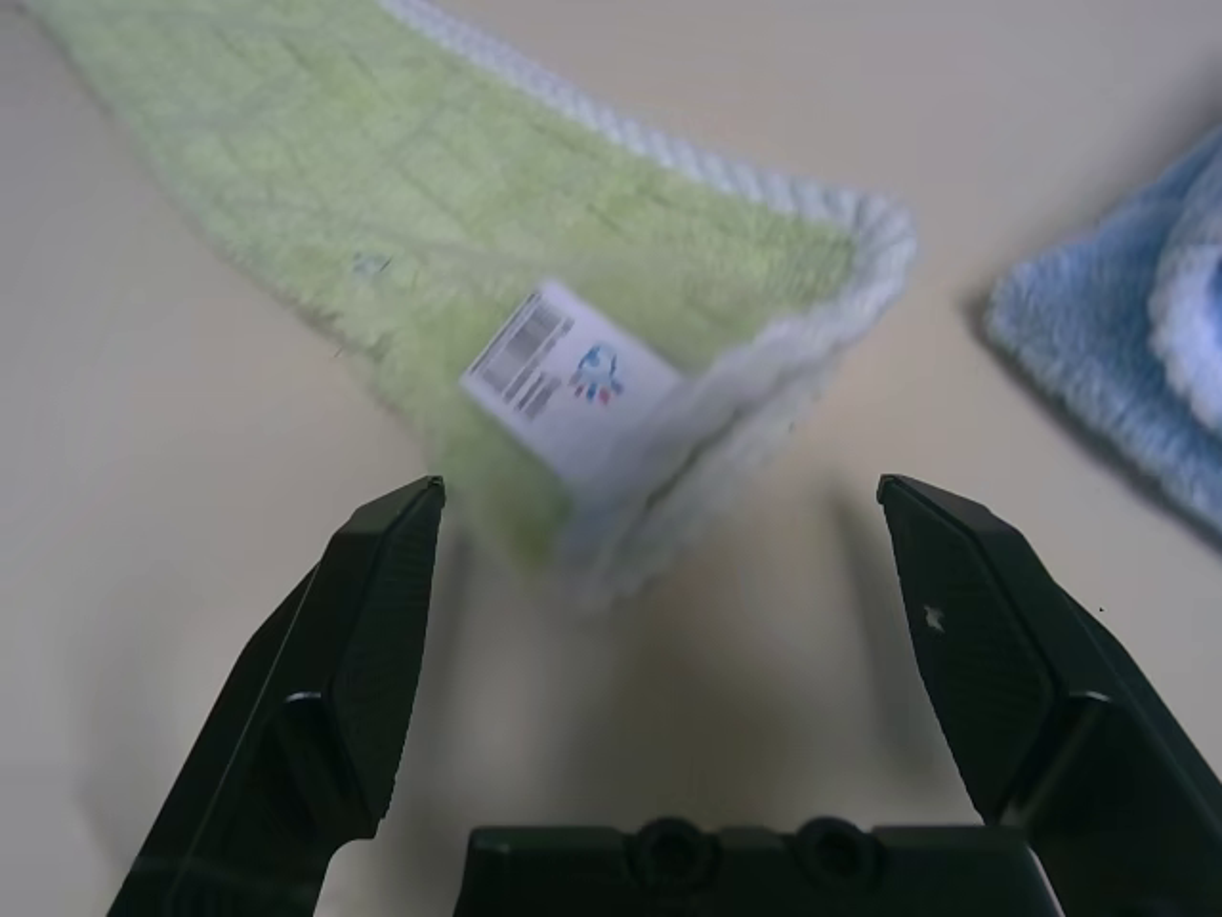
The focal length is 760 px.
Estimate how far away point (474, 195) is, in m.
0.211
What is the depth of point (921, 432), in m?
0.167
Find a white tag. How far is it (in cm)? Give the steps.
Pixel: (564, 354)
Edge pixels: (520, 437), (614, 327)
Apparent size = √((614 − 520)² + (437 − 327)²) = 145 px
True size ≈ 3.4 cm
Depth = focal length × true size / apparent size = 760 × 3.4 / 145 = 17.8 cm
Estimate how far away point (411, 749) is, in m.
0.156
